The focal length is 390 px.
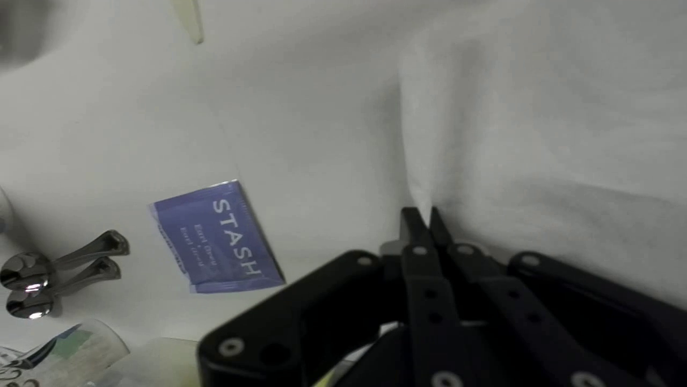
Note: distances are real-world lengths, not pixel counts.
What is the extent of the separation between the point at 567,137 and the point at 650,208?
0.04 m

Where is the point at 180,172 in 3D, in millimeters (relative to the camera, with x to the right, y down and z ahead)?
(-96, -13, 227)

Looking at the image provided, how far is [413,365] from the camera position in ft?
0.24

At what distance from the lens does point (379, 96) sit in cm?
15.9

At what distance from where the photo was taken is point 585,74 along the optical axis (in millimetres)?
127

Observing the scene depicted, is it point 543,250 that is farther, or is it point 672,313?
point 543,250

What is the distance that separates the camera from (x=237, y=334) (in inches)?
3.51

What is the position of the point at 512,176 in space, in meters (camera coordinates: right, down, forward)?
(0.064, -0.007, 0.151)

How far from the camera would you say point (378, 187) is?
177mm

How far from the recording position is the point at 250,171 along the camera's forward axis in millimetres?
205

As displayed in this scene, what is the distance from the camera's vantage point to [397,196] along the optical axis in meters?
0.17

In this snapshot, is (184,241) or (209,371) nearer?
(209,371)

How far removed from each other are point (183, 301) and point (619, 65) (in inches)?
11.11

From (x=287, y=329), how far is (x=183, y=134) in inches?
6.20

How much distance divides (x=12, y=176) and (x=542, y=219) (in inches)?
14.53

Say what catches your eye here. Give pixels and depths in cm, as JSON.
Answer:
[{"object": "white paper towel", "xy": [563, 139], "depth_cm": 13.8}, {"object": "purple tea packet", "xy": [217, 238], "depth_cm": 23.4}]

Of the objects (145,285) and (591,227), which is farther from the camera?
(145,285)

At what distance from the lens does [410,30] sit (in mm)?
144
